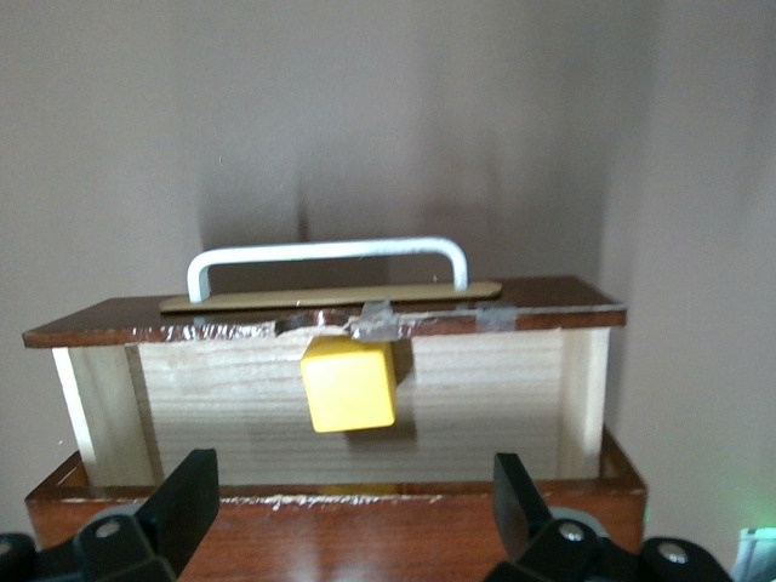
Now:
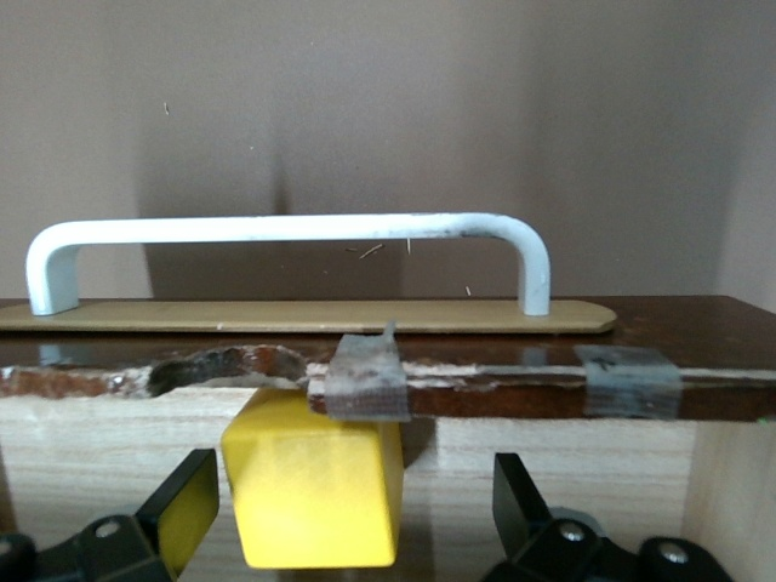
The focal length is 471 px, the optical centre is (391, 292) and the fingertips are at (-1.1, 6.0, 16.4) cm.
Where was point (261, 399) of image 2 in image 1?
[317, 342]
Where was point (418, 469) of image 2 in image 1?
[405, 385]
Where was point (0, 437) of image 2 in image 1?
[147, 381]
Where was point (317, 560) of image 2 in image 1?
[353, 422]
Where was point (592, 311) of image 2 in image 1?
[491, 285]
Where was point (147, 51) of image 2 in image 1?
[206, 122]
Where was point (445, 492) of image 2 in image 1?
[421, 398]
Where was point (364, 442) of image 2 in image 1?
[376, 356]
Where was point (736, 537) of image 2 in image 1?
[574, 403]
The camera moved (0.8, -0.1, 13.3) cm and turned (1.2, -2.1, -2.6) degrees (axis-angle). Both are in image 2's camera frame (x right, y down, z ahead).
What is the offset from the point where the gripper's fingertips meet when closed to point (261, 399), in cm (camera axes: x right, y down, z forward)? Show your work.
In image 1: (317, 342)
Lens distortion: small
Without the rotation = (317, 342) rotated by (-1.2, 2.1, 2.6) degrees = (332, 349)
Parallax in x = 332 − 261 = 71 px
Pixels from centre = 332 − 391 = -59 px
Depth = (focal length × move right − pixels from centre × move ahead) ÷ parallax = (471 × 0.8 − (-59) × 13.3) ÷ 71 = (376.8 − (-784.7)) ÷ 71 = 1161.5 ÷ 71 = 16.4 cm
Right of the camera = (x − centre x) × depth ÷ focal length = (261 − 391) × 16.4 ÷ 471 = -4.5 cm
Down from the camera = (y − centre y) × depth ÷ focal length = (399 − 292) × 16.4 ÷ 471 = 3.7 cm
Offset = (right, down, depth) − fingertips = (-4.5, 3.7, 16.4) − (-1.1, 6.0, 16.4) = (-3.4, -2.3, 0.0) cm
Between the fingers? no
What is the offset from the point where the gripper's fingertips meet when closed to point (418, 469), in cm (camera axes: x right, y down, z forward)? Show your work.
In image 1: (405, 385)
Lens distortion: small
Without the rotation = (405, 385) rotated by (-1.2, 2.1, 2.6) degrees = (418, 396)
Parallax in y = 396 − 469 = -73 px
Pixels from centre = 396 − 292 = 104 px
Depth = (focal length × move down − pixels from centre × move ahead) ÷ parallax = (471 × (-0.1) − 104 × 13.3) ÷ (-73) = (-47.1 − 1383.2) ÷ (-73) = -1430.3 ÷ (-73) = 19.6 cm
Right of the camera = (x − centre x) × depth ÷ focal length = (418 − 391) × 19.6 ÷ 471 = 1.1 cm
Down from the camera = (y − centre y) × depth ÷ focal length = (469 − 292) × 19.6 ÷ 471 = 7.4 cm
Offset = (right, down, depth) − fingertips = (1.1, 7.4, 19.6) − (-1.1, 6.0, 16.4) = (2.2, 1.4, 3.2) cm
Between the fingers? no
